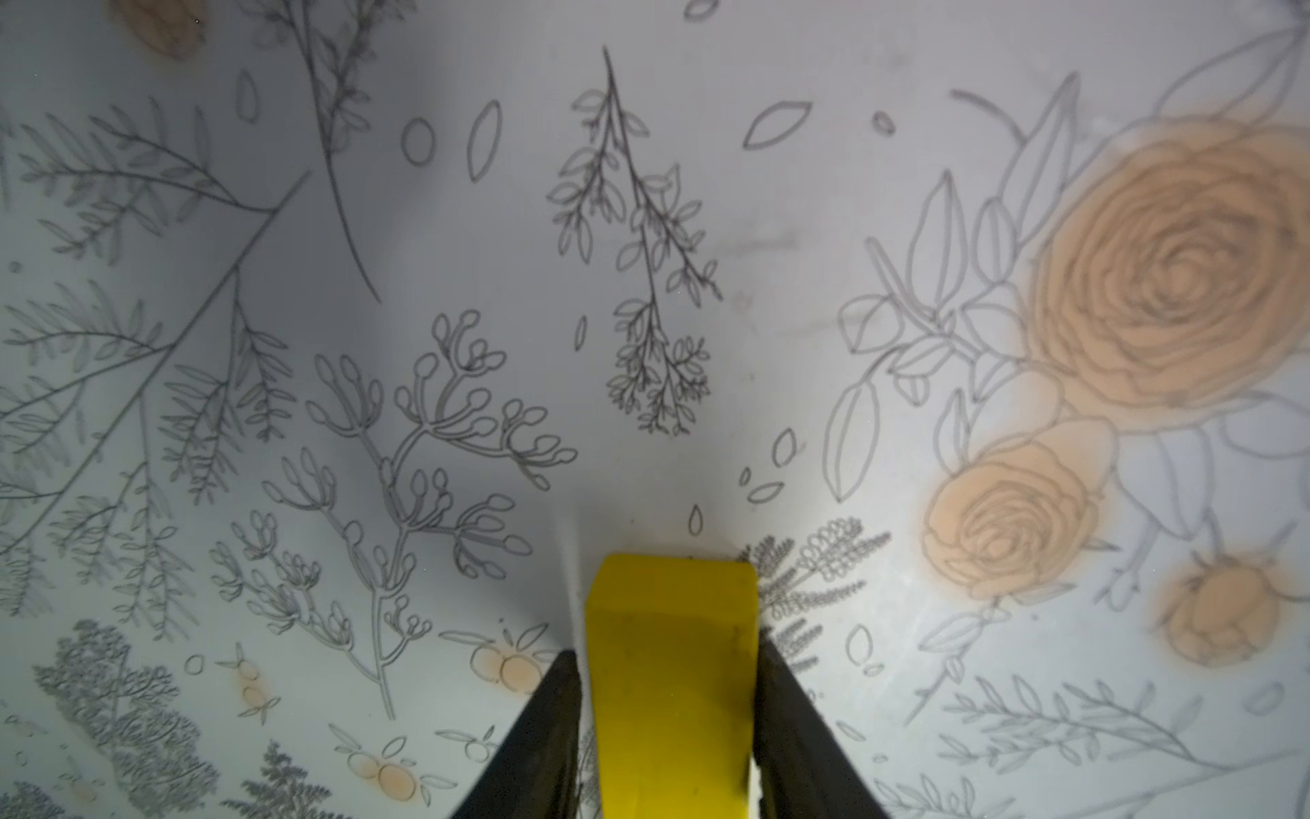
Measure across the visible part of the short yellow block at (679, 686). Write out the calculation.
Real size ≈ 3.0 cm
Edge pixels: (591, 686), (754, 686)
Size in the image = 754 - 591 = 163 px
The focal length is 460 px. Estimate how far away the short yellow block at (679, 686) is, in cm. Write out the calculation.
Distance from the camera = focal length * real size / size in the image = 460 * 3.0 / 163 = 8.5 cm
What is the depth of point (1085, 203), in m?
0.065
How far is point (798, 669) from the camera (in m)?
0.096
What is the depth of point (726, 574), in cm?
8.8
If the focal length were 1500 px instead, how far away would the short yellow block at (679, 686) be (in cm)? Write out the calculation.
Distance from the camera = focal length * real size / size in the image = 1500 * 3.0 / 163 = 27.6 cm
